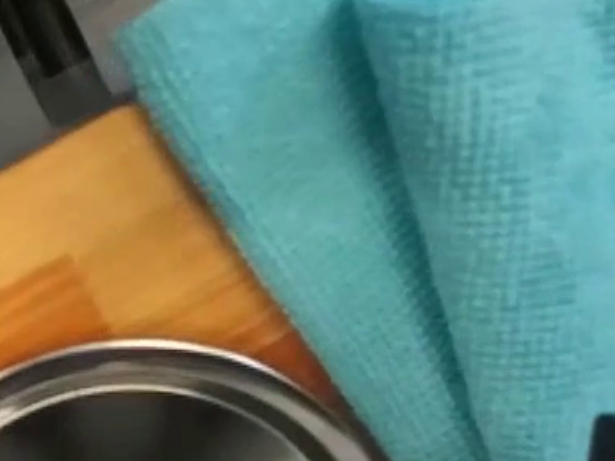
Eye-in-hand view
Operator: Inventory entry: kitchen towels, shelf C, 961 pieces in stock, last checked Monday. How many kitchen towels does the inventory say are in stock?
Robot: 961 pieces
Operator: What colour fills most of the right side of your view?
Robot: It is mostly teal, a light blue-green.
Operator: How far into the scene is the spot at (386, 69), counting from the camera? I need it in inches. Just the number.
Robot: 6.7
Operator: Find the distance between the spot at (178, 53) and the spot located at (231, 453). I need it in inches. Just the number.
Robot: 2.5
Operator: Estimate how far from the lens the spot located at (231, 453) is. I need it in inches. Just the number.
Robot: 7.4
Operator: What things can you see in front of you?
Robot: A folded cloth, a wooden surface, a round metal rim and a dark object in the corner
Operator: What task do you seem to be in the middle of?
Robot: It isn't clear from this view, but it may be a kitchen task such as tidying or wiping.
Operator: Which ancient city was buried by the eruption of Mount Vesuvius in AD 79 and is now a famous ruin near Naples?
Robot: Pompeii
